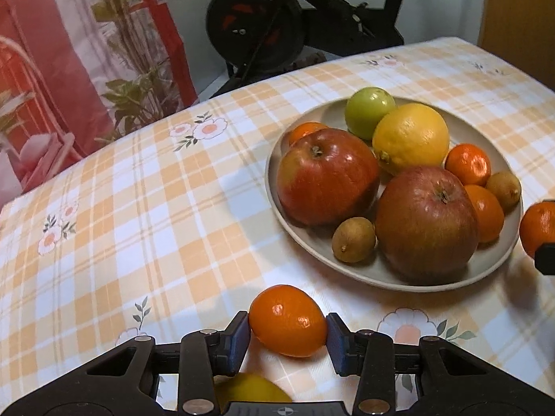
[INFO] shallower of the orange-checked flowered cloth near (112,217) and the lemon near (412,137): lemon
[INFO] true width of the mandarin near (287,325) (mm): 34
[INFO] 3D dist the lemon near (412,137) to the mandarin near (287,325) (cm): 14
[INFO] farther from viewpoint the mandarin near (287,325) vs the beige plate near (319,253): beige plate
